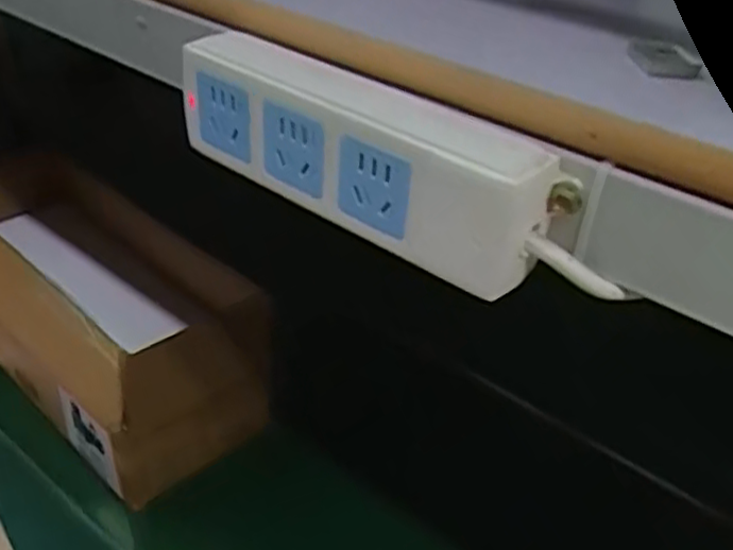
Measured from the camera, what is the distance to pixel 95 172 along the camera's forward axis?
3.085ft

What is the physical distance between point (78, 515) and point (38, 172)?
0.439 metres

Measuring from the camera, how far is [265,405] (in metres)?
0.885

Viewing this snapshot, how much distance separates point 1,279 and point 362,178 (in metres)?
0.957

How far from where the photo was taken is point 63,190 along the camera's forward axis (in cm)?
101.1

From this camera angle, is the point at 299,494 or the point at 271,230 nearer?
the point at 299,494

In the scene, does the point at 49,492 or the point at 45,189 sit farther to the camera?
the point at 45,189

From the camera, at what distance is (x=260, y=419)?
894 millimetres

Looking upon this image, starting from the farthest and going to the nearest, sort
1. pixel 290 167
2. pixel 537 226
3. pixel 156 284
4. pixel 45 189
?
pixel 156 284
pixel 45 189
pixel 290 167
pixel 537 226

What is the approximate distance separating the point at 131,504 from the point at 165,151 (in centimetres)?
42.9

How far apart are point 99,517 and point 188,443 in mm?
150

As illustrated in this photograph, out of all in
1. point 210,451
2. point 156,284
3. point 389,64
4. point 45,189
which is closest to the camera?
point 389,64

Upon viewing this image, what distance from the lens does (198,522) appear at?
918 mm

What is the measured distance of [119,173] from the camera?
3.038 feet

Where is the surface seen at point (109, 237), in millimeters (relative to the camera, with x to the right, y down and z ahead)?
(-396, -58, 1136)

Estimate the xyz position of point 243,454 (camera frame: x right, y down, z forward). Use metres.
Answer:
(-0.151, 0.221, 0.904)

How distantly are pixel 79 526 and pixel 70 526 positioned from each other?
11mm

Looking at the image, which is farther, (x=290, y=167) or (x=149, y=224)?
(x=149, y=224)

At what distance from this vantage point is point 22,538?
34.81 inches

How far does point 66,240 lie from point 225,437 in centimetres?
48.3

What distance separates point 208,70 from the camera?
0.309 metres

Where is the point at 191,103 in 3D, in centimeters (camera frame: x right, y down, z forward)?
(-7.7, -7.6, 32.6)

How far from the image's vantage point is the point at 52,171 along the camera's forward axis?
0.954 metres
